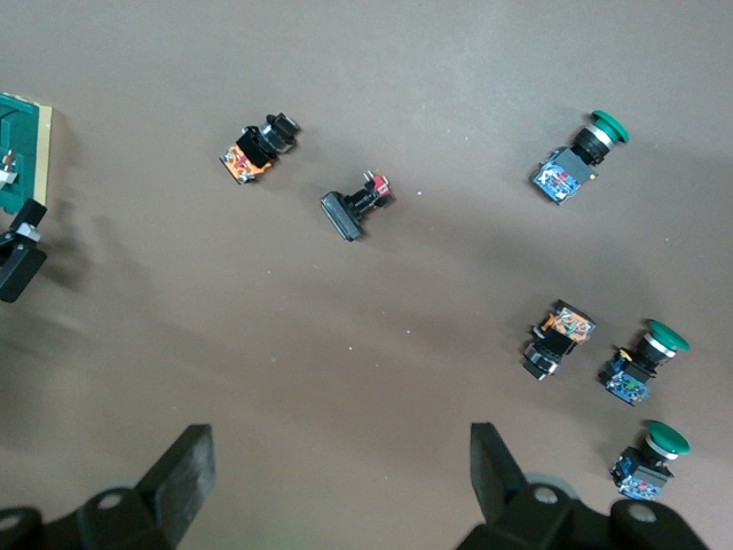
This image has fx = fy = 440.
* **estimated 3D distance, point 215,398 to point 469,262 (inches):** 13.6
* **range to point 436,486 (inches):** 20.4
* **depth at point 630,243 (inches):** 16.0
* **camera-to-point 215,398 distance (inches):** 21.3
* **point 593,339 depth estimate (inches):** 17.2
